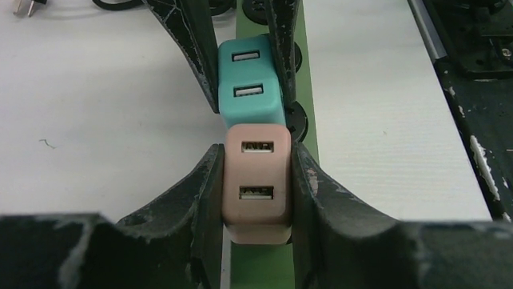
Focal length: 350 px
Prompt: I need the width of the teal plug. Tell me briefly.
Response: roughly 2.4 cm

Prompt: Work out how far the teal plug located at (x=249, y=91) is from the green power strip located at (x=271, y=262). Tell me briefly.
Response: Straight line: 7.7 cm.

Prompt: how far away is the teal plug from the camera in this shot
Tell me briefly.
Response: The teal plug sits about 14.0 cm away.

